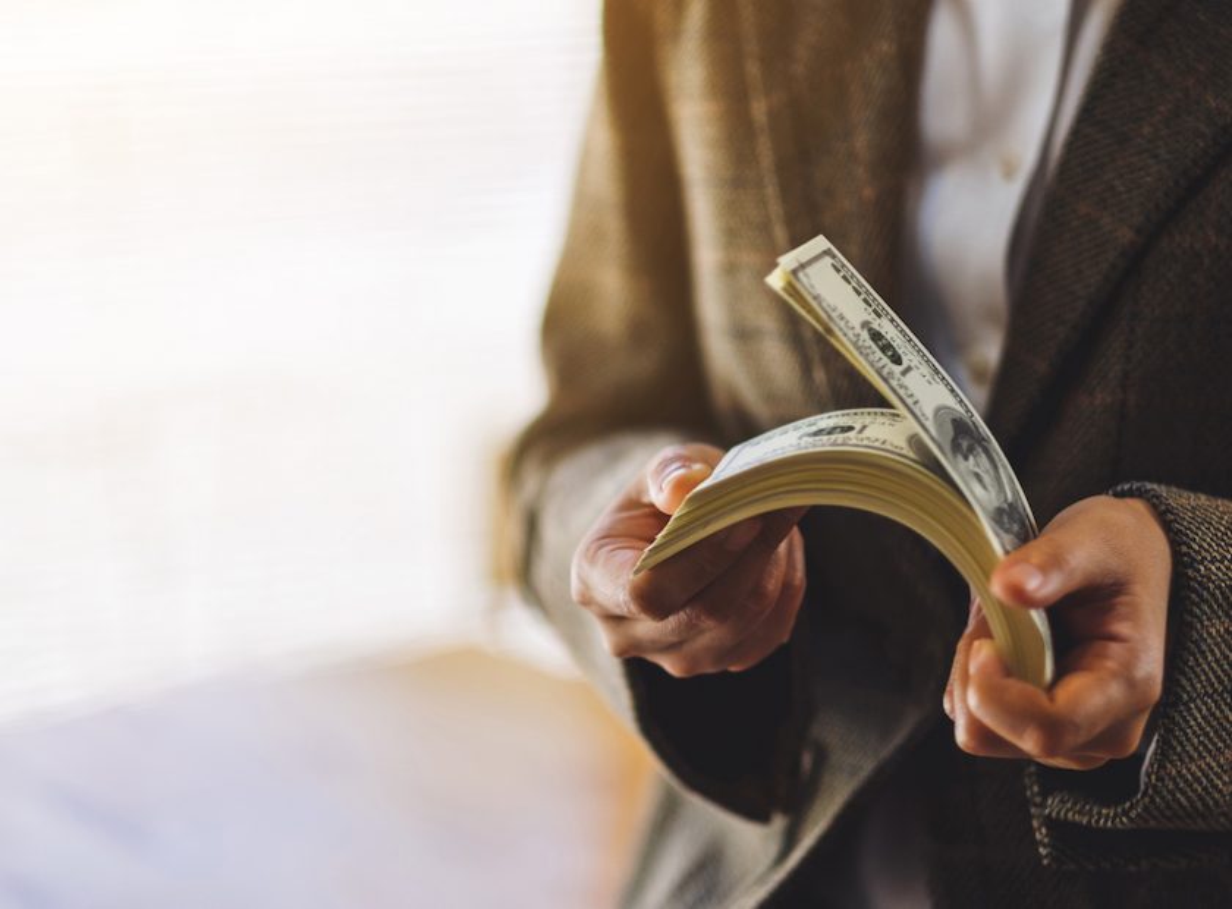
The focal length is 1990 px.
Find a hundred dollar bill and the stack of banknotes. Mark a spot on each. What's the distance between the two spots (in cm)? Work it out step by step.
Hundred dollar bill: pixel (907, 383), depth ≈ 55.3 cm
Stack of banknotes: pixel (879, 456), depth ≈ 55.5 cm
Offset in the image plane ≈ 2.2 cm
Depth offset = 55.5 − 55.3 = 0.2 cm
Straight-line distance = √(offset in the image plane² + depth offset²) = √(2.2² + 0.2²) = 2.2 cm
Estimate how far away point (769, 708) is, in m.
0.746
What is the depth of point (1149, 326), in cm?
67.7
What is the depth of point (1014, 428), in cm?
70.8
